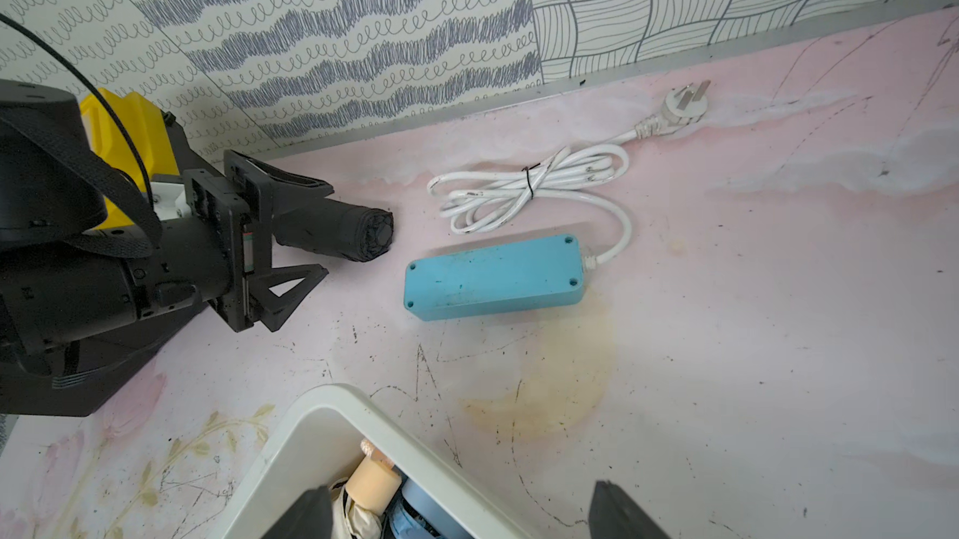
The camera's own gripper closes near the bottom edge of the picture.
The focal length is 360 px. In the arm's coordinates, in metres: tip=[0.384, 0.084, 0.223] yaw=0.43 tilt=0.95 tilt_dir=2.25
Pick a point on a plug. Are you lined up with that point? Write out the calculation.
Plug: at (683, 109)
Where the gripper would land if lowered straight down: (548, 493)
Error right in the picture ≈ 0.145 m
Error up in the picture ≈ 0.277 m
Picture right, in the arm's axes = (cos(yaw), sin(yaw)) = (cos(0.43), sin(0.43)) = (0.909, 0.417)
Picture up, in the arm's axes = (-sin(yaw), cos(yaw)) = (-0.417, 0.909)
Move = error right × picture right + error up × picture up = 0.145 × (0.909, 0.417) + 0.277 × (-0.417, 0.909) = (0.016, 0.312) m
Goal = tip + move = (0.384, 0.084) + (0.016, 0.312) = (0.400, 0.396) m
Distance to move = √(0.016² + 0.312²) = 0.312 m
Lined up (within 0.02 m)? 0.312 ≥ 0.02, so no
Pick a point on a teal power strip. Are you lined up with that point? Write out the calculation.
Teal power strip: at (521, 275)
Where the gripper would land if lowered straight down: (548, 493)
Error right in the picture ≈ -0.003 m
Error up in the picture ≈ 0.154 m
Picture right, in the arm's axes = (cos(yaw), sin(yaw)) = (cos(0.43), sin(0.43)) = (0.909, 0.417)
Picture up, in the arm's axes = (-sin(yaw), cos(yaw)) = (-0.417, 0.909)
Move = error right × picture right + error up × picture up = -0.003 × (0.909, 0.417) + 0.154 × (-0.417, 0.909) = (-0.067, 0.139) m
Goal = tip + move = (0.384, 0.084) + (-0.067, 0.139) = (0.317, 0.223) m
Distance to move = √((-0.067)² + 0.139²) = 0.154 m
Lined up (within 0.02 m)? 0.154 ≥ 0.02, so no
